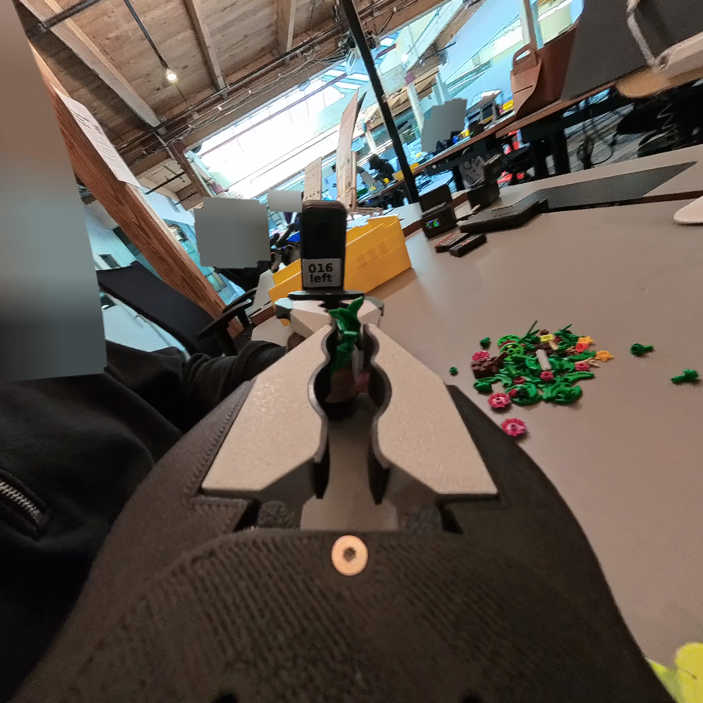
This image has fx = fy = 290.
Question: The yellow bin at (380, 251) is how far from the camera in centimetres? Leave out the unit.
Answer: 56.0

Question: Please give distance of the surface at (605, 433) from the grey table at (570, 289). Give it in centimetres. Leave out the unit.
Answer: 17.9

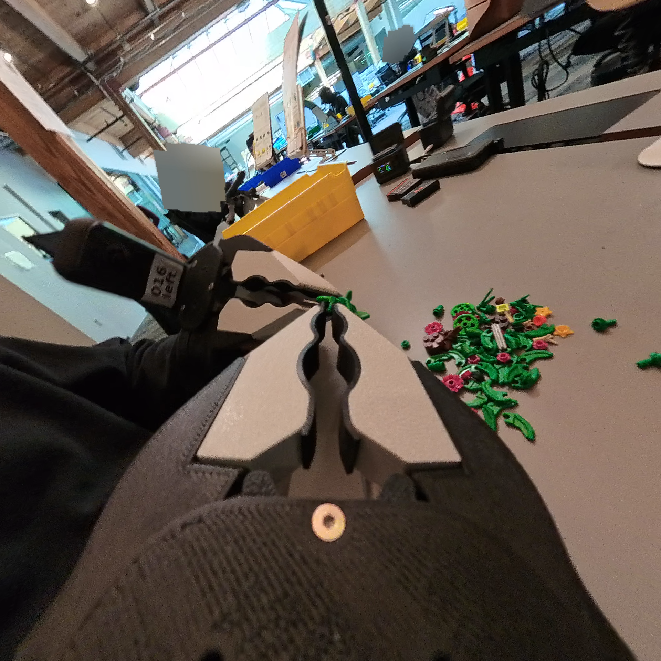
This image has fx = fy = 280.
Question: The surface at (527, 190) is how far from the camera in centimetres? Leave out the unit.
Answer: 32.2

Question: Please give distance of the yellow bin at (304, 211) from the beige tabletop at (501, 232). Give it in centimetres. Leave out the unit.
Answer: 32.0

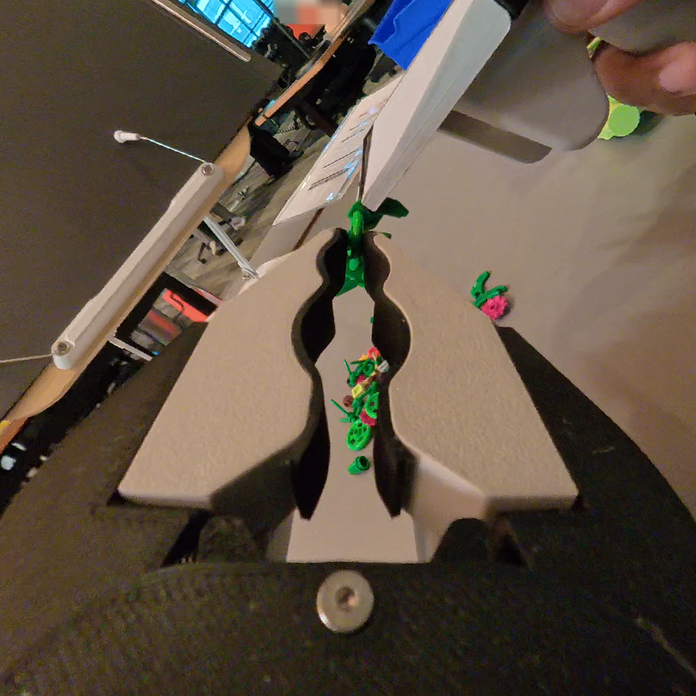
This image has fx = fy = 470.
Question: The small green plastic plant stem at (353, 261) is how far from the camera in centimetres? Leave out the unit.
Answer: 12.4

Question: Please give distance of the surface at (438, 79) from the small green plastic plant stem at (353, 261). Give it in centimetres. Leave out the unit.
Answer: 5.5

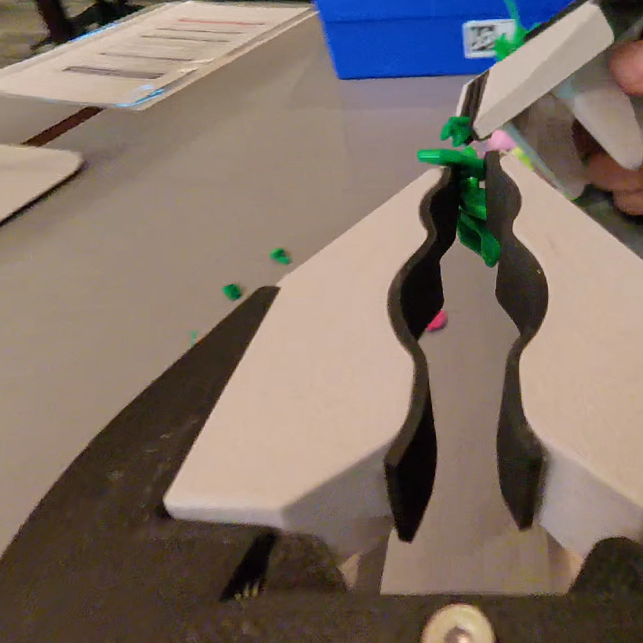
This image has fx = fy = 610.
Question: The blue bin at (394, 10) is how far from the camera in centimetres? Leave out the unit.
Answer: 45.7

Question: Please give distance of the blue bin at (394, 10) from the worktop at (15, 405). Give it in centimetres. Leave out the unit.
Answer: 36.5

